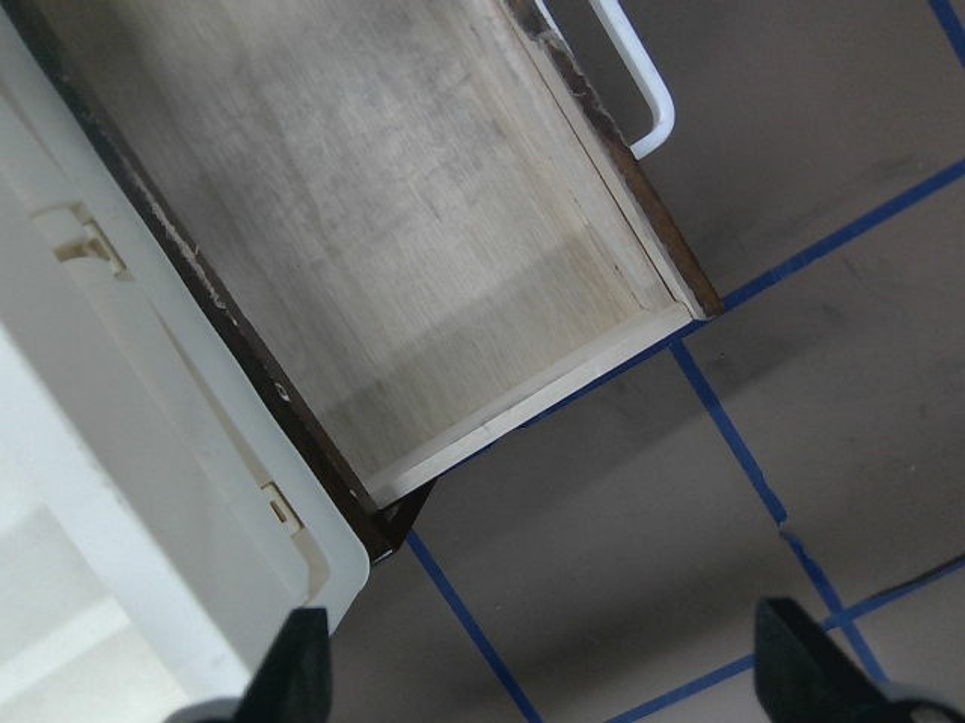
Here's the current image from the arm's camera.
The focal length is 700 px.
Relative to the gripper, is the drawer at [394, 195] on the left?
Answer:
Yes.
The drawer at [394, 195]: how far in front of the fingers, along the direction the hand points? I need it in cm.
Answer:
Approx. 22.4 centimetres.
